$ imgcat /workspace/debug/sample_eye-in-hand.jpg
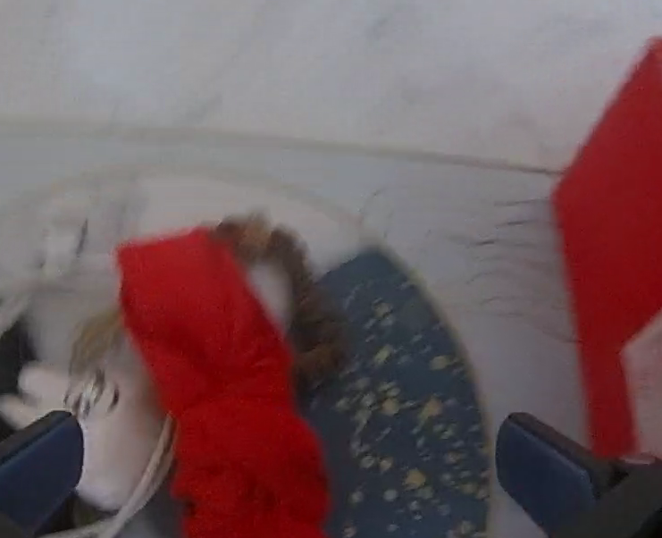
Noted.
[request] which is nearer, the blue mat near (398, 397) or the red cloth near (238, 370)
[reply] red cloth
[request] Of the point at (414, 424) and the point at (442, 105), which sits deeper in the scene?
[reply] point at (442, 105)
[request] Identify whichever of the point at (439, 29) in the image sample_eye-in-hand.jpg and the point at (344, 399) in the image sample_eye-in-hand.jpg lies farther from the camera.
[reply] point at (439, 29) in the image sample_eye-in-hand.jpg
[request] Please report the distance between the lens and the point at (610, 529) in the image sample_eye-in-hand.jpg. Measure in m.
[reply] 0.075
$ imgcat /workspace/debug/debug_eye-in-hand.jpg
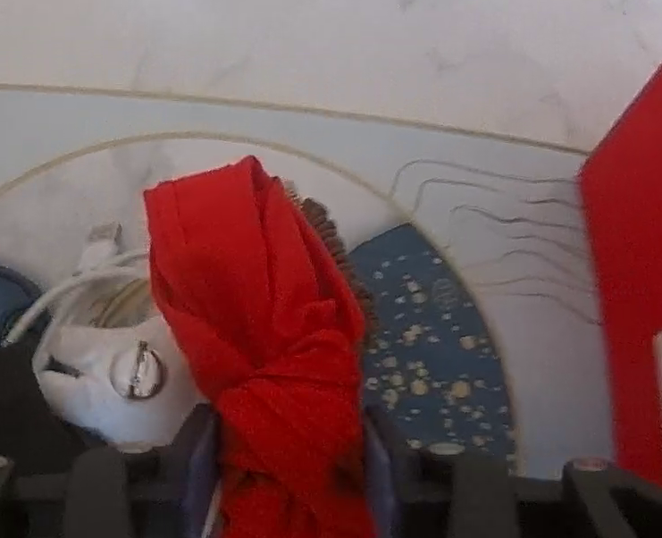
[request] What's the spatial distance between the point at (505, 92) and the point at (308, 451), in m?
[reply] 0.263
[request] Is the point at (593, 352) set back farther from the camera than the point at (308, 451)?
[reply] yes
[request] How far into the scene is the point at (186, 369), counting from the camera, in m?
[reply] 0.151
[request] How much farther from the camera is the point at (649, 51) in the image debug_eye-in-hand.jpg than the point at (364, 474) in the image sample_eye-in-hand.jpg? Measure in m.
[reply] 0.146
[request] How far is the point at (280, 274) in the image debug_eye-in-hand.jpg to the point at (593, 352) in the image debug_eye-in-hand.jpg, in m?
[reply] 0.184
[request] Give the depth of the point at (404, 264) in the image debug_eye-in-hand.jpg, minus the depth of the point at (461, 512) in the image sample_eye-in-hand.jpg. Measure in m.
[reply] 0.039
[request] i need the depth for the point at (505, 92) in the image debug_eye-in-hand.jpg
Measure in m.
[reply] 0.339
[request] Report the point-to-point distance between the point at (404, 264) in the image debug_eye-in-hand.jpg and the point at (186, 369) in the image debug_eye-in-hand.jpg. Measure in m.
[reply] 0.146
